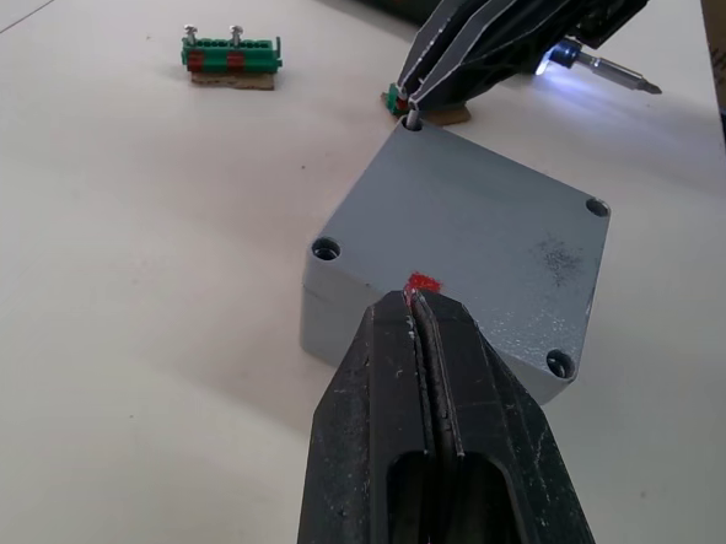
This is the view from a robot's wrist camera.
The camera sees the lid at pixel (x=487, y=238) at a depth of 14 centimetres.
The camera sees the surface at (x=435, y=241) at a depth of 14 centimetres.
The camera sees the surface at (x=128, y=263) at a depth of 18 centimetres.
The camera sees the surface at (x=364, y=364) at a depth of 7 centimetres.
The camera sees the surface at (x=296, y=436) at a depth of 15 centimetres.
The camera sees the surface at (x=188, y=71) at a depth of 24 centimetres.
